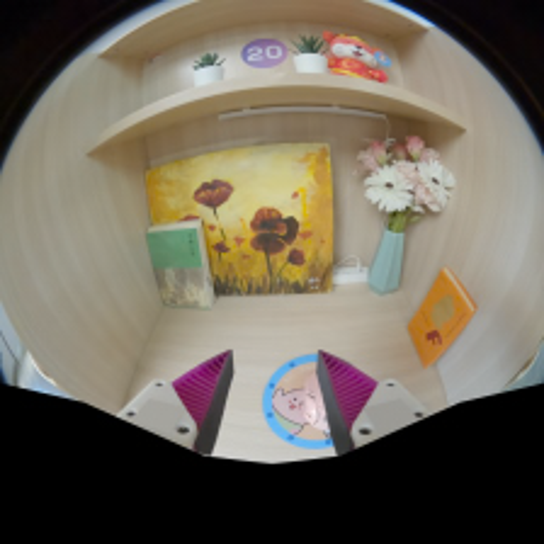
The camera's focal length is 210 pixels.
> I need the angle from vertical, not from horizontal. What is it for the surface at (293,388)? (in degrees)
89 degrees
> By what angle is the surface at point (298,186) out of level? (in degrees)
78 degrees
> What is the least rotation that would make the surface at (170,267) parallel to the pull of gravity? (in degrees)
14 degrees
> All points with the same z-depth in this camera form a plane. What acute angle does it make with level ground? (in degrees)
53 degrees
